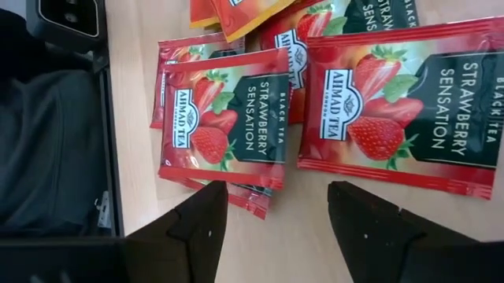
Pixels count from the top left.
If the centre marker had to be moved to sit on the red tea sachet at (x=405, y=108), should the marker go right or left?
=> Right.
Suppose the planner mirrors the frame horizontally. Which side, right or left, holds the red tea sachet at (x=405, y=108)?
=> Left.
